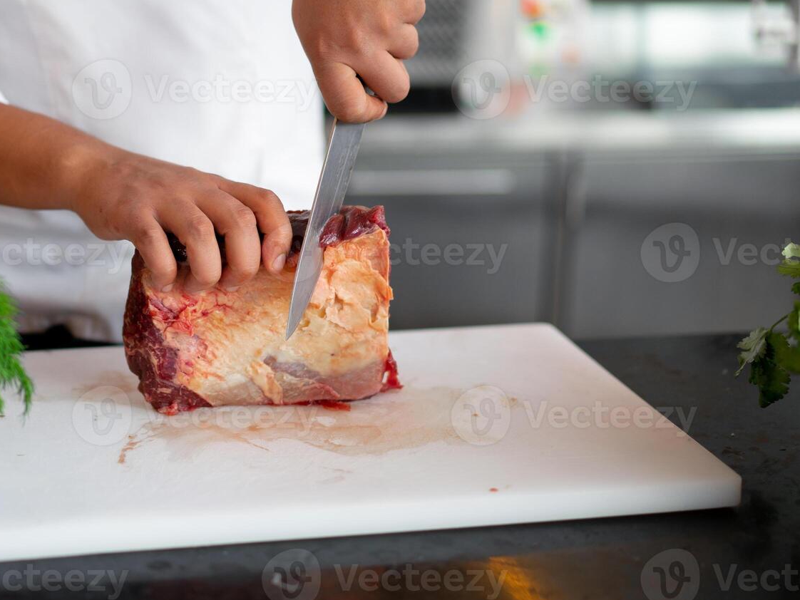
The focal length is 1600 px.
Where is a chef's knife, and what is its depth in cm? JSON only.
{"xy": [321, 213], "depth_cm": 106.4}
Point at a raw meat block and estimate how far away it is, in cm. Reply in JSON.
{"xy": [256, 329], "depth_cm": 110.5}
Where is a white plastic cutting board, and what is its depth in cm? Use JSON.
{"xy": [306, 459], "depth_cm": 101.2}
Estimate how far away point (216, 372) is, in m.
1.104
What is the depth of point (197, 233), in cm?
104.2
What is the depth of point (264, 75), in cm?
139.2
